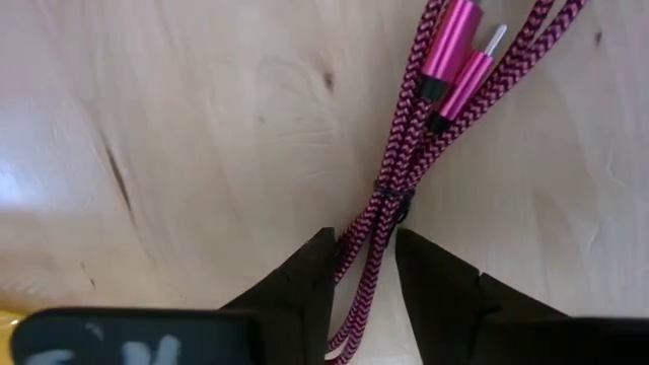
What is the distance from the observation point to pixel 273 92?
9.0cm

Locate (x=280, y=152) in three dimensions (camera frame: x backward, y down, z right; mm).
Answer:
(-95, -10, -14)

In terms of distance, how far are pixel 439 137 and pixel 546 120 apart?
0.03 meters

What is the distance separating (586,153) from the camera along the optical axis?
8.0 cm

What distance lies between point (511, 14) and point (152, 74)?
96 millimetres

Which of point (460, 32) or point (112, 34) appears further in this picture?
point (112, 34)

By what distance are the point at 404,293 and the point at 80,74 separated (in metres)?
0.12

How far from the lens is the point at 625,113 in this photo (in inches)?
3.01

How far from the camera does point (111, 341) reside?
0.04 m

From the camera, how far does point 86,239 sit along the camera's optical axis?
0.12 m

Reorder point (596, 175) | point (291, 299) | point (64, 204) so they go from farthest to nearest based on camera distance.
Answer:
point (64, 204) > point (596, 175) > point (291, 299)

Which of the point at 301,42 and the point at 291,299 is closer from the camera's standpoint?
the point at 291,299

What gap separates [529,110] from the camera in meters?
0.08

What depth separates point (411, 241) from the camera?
0.09 meters

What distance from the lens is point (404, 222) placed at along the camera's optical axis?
0.10m

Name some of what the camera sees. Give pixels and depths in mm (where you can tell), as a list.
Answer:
- maroon cord [401, 173]
- bench [182, 132]: 99 mm

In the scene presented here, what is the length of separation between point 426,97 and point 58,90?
112 mm

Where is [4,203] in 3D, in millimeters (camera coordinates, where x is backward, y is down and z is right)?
(-122, 7, -121)
